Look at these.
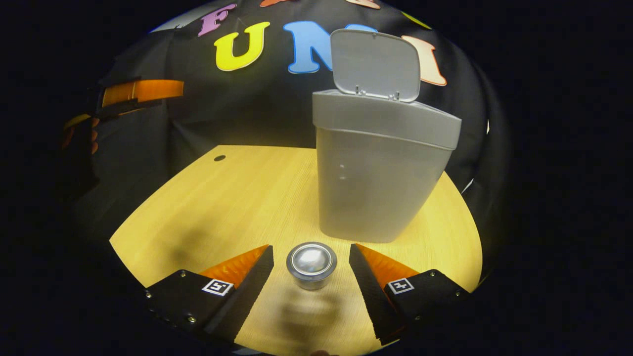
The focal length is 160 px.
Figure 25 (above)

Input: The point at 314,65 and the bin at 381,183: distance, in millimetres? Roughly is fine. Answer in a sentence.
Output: Between the point at 314,65 and the bin at 381,183, the distance is 532 millimetres.
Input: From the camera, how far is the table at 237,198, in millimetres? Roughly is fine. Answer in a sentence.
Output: The table at 237,198 lies at roughly 386 millimetres from the camera.
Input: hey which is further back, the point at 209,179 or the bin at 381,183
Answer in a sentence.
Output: For the point at 209,179 versus the bin at 381,183, the deeper object is the point at 209,179.
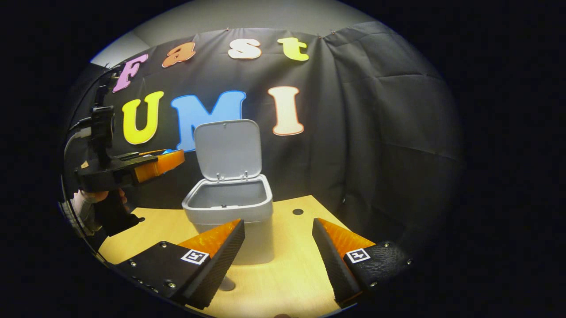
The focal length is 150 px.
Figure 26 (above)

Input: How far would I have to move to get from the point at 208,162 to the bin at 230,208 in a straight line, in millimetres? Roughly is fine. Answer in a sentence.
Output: The distance separating the point at 208,162 and the bin at 230,208 is roughly 221 millimetres.
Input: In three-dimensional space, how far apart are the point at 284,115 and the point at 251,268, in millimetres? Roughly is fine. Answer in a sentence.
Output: The real-world distance between the point at 284,115 and the point at 251,268 is approximately 783 millimetres.
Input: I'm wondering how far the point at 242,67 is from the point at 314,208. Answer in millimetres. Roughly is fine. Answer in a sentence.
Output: The distance separating the point at 314,208 and the point at 242,67 is roughly 962 millimetres.
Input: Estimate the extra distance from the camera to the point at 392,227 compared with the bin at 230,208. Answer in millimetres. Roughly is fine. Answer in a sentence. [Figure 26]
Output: Measured from the camera, the point at 392,227 sits behind the bin at 230,208 by 325 millimetres.
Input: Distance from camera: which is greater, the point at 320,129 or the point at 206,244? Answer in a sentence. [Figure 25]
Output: Between the point at 206,244 and the point at 320,129, the one that lies farther from the camera is the point at 206,244.
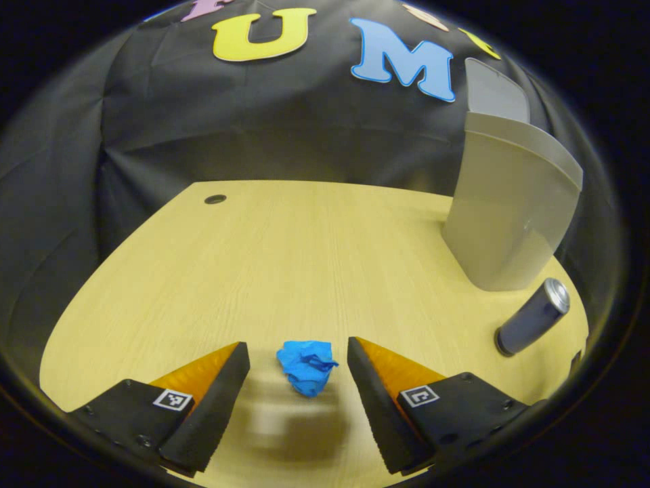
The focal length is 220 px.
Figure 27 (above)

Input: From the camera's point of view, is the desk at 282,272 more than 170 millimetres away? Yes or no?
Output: yes
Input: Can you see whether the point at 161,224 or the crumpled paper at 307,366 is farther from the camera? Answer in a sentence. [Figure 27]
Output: Between the point at 161,224 and the crumpled paper at 307,366, the one lying at greater depth is the point at 161,224.
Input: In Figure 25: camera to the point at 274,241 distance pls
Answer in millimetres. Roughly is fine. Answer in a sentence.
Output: By my estimate, the point at 274,241 is 288 millimetres from the camera.
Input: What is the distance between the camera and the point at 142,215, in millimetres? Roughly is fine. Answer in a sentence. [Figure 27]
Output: The distance from the camera to the point at 142,215 is 627 millimetres.
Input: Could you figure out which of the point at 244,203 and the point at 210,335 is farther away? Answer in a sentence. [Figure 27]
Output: Comparing the point at 244,203 with the point at 210,335, the object at greater depth is the point at 244,203.
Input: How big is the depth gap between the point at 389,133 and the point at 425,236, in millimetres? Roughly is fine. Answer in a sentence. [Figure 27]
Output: The additional distance from the camera to the point at 389,133, beyond the point at 425,236, is 93 millimetres.
